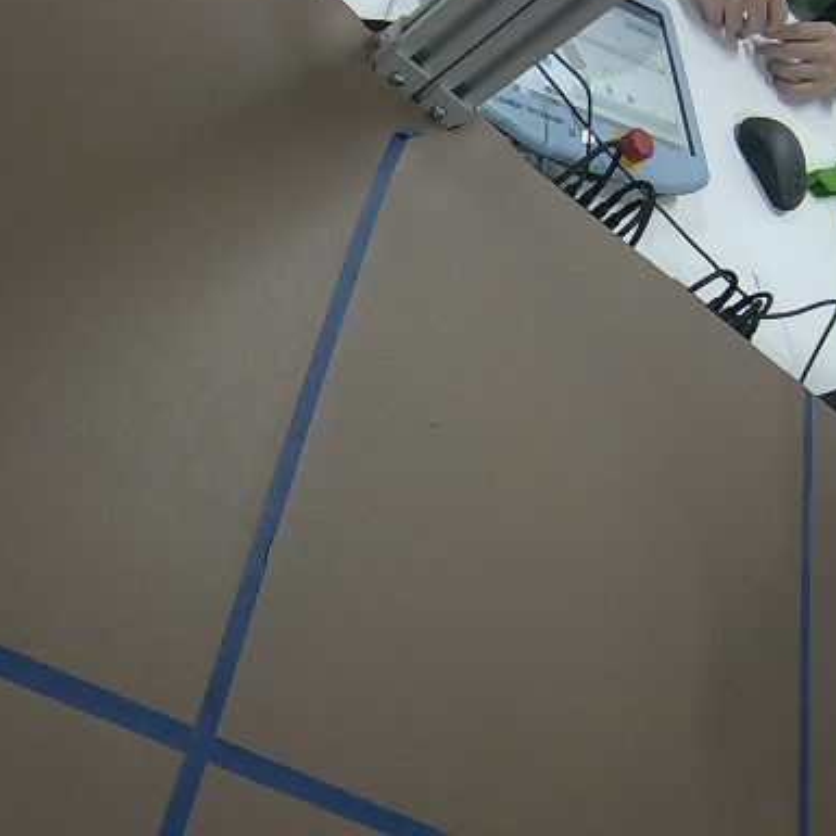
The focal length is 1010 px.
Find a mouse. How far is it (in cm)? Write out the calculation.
Position in the image: (771, 150)
Edges: (756, 118), (798, 202)
Span in pixels = √((798 - 756)² + (202 - 118)²) = 94 px
Physical span ≈ 9.9 cm
Distance = focal length · physical span / span in pixels = 1010 · 9.9 / 94 = 106.4 cm
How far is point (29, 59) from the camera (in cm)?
45.3
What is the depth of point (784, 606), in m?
0.658
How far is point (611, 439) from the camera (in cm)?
61.0
